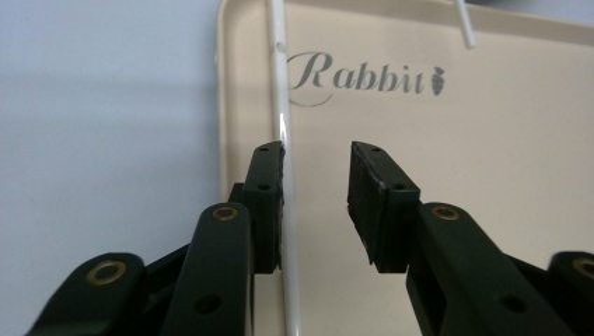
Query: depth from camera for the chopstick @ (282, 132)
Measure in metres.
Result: 0.136 metres, roughly.
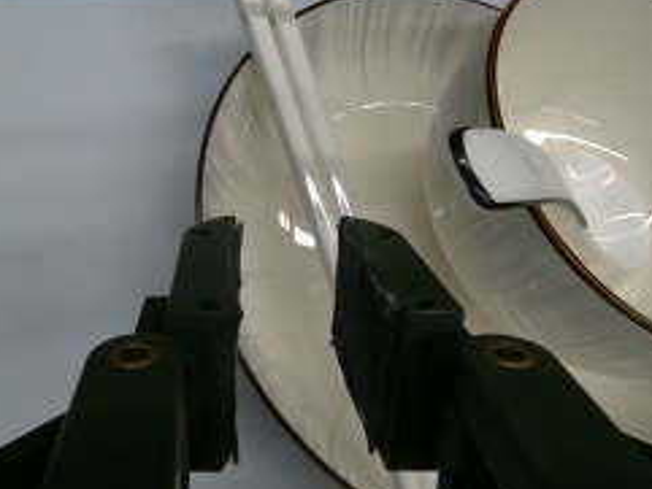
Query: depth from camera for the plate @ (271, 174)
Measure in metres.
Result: 0.188 metres, roughly.
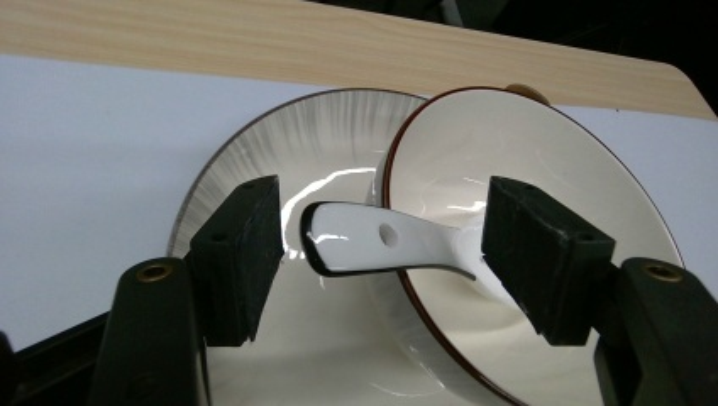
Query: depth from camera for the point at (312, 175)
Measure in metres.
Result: 0.175 metres, roughly.
